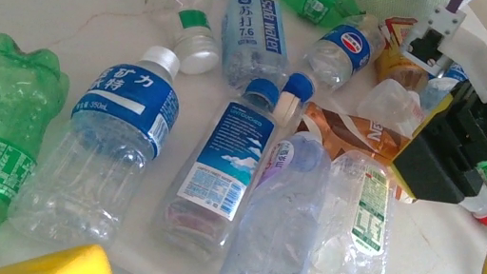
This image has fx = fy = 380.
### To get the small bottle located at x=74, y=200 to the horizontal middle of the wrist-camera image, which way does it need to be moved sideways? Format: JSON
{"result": "right"}

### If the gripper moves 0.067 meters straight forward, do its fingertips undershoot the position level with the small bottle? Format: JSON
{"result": true}

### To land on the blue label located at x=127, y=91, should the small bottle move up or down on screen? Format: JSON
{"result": "up"}

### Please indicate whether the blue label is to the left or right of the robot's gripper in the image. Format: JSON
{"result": "left"}

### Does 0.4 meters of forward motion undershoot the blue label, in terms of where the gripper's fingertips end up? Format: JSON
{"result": false}

